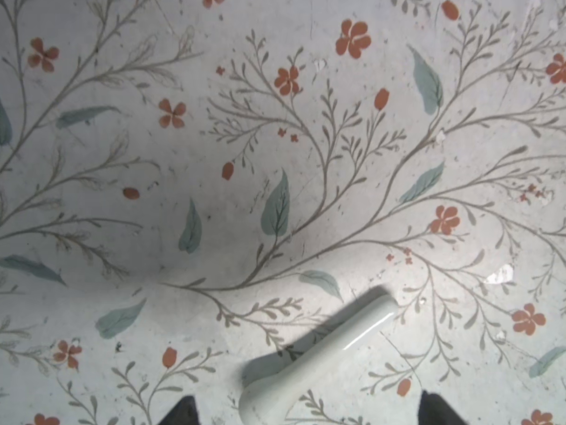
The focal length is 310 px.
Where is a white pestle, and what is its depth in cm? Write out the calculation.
Pixel: (269, 395)
Edge pixels: (243, 422), (393, 299)
Apparent size = sqrt((393 - 243)^2 + (422 - 299)^2) = 194 px
Actual size: about 10.2 cm
Distance = focal length * actual size / apparent size = 310 * 10.2 / 194 = 16.3 cm
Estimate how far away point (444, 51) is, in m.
0.15
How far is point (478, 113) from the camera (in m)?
0.16
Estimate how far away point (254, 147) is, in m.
0.16
